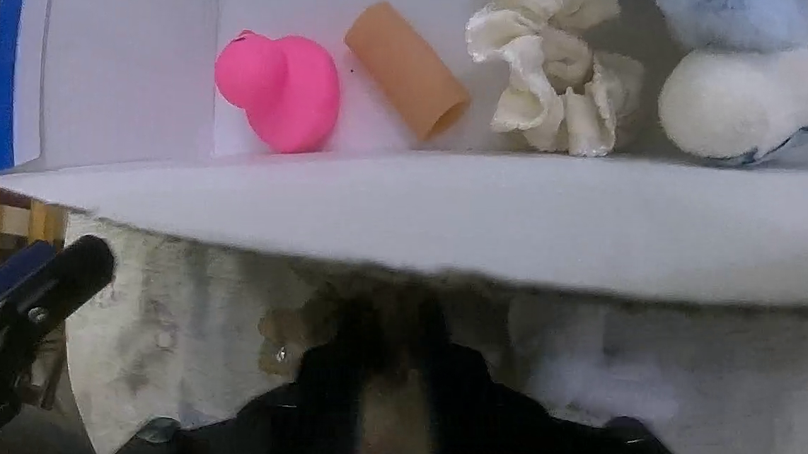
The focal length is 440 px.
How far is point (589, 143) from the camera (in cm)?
10.1
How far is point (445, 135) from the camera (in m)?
0.14
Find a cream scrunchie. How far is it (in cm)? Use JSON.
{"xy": [552, 67], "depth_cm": 9.7}
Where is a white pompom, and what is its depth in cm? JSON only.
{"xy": [743, 102], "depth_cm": 6.6}
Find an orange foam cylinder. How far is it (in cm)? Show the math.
Position in the image: (407, 71)
Opposite edges: (377, 94), (432, 48)
Apparent size = √((432 - 377)² + (94 - 48)²) = 72 px
Physical size ≈ 2.5 cm
Depth = focal length × physical size / apparent size = 440 × 2.5 / 72 = 15.3 cm
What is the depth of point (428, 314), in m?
0.11
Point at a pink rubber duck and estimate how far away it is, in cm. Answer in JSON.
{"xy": [279, 92], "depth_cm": 14.9}
